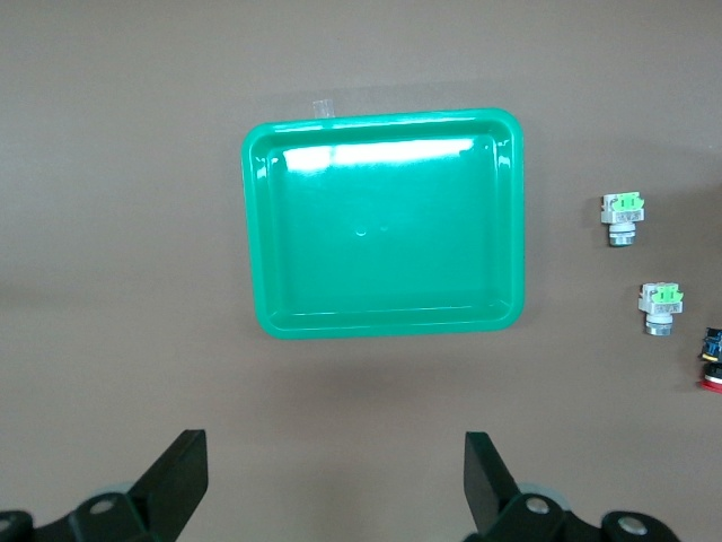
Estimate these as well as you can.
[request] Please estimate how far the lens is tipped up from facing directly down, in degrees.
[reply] Approximately 9°.
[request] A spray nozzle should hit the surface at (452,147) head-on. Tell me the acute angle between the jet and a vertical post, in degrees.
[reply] Approximately 0°.
